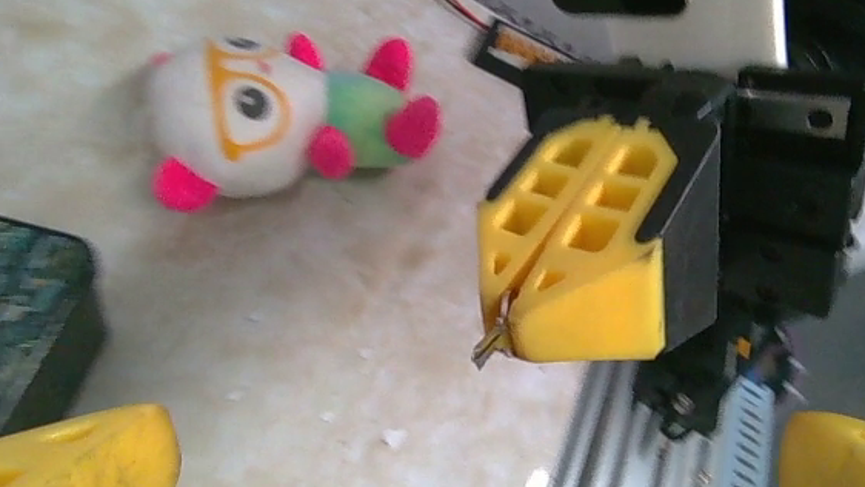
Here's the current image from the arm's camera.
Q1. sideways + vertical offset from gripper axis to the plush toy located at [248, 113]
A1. 0.143 metres to the left, 0.035 metres down.

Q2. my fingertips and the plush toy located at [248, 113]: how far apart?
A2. Approximately 0.331 metres.

